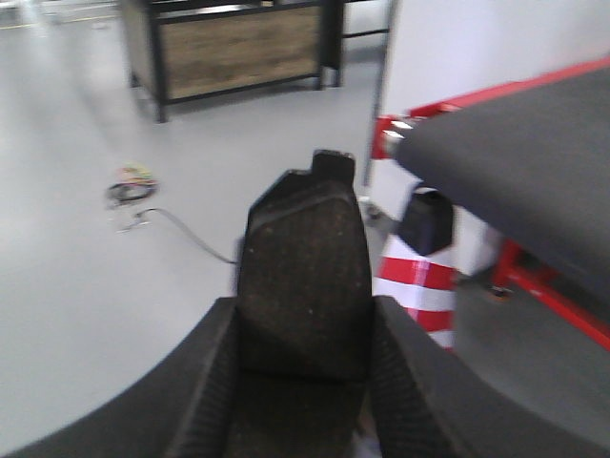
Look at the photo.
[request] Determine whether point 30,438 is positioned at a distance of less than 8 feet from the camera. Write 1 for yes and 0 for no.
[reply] 1
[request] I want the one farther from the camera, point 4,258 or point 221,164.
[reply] point 221,164
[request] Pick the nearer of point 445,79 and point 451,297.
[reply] point 451,297
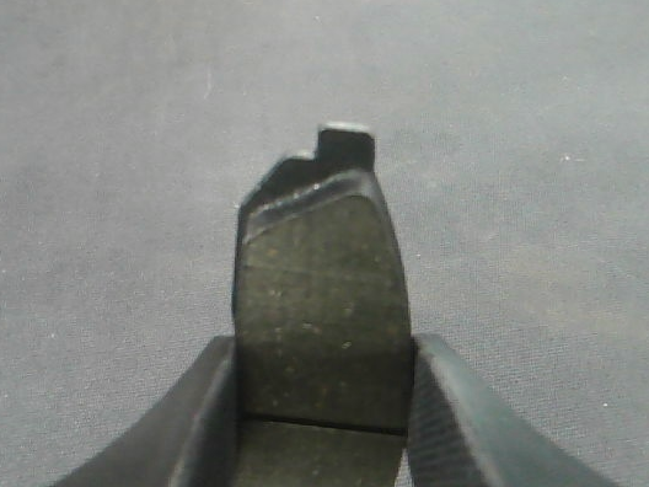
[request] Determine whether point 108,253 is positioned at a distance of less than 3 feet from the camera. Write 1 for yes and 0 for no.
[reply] 1
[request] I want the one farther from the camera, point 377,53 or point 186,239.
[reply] point 377,53
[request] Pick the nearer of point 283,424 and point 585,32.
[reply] point 283,424
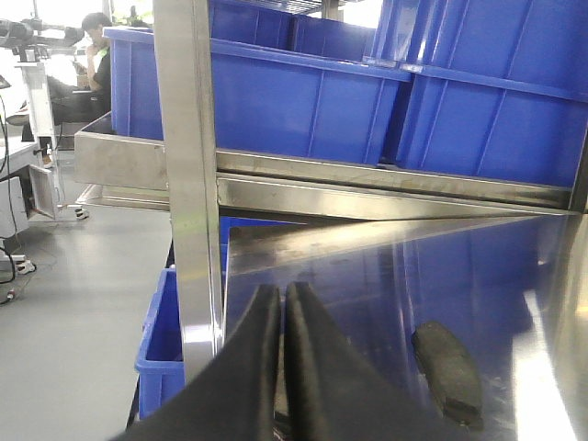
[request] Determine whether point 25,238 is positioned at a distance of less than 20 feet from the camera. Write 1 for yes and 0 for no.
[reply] 1
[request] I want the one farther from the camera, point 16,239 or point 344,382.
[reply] point 16,239
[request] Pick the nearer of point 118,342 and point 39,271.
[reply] point 118,342
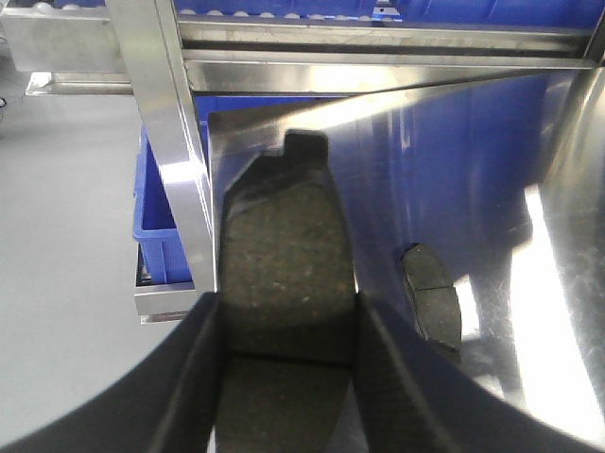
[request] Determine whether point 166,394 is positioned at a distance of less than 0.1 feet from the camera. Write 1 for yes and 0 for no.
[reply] 0
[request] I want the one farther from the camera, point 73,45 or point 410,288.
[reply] point 73,45
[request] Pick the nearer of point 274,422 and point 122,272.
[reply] point 274,422
